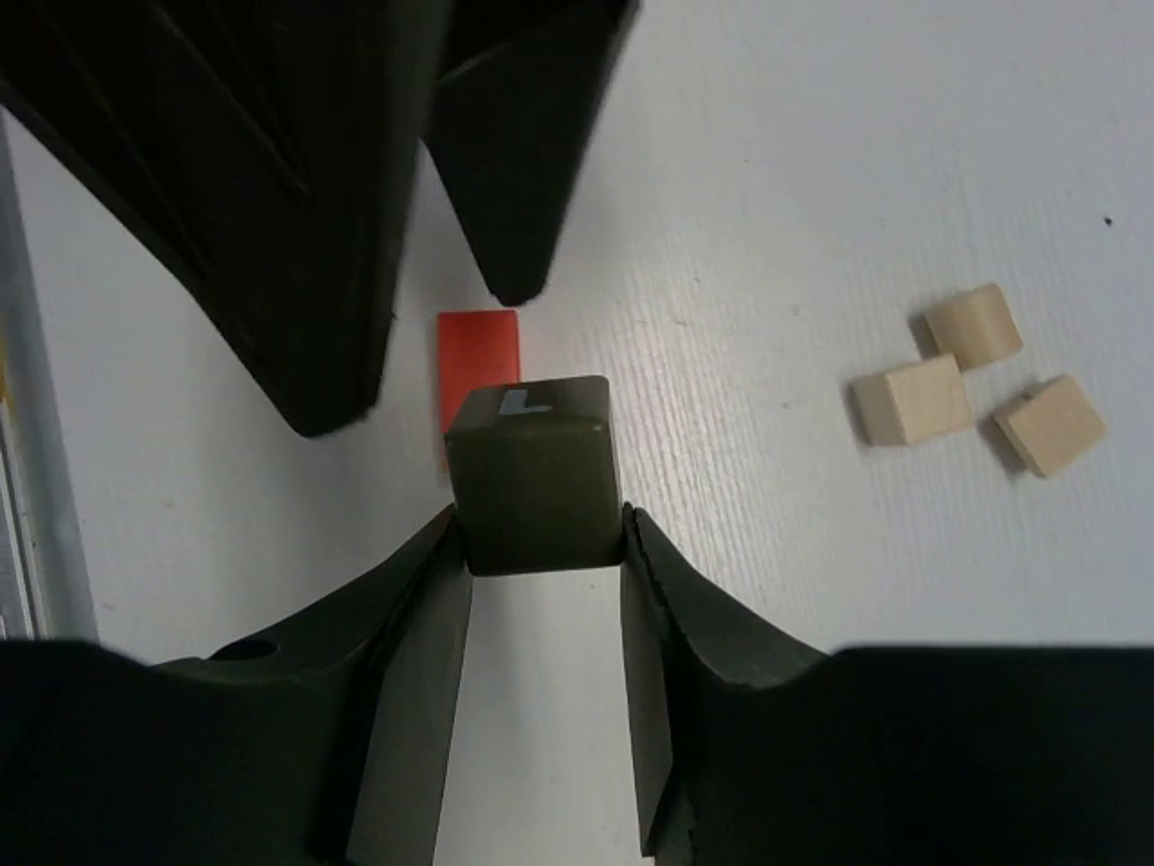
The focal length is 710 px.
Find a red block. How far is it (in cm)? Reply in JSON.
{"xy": [478, 343], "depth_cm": 26.2}
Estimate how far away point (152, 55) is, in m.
0.085
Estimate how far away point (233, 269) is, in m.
0.097
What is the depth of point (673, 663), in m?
0.075
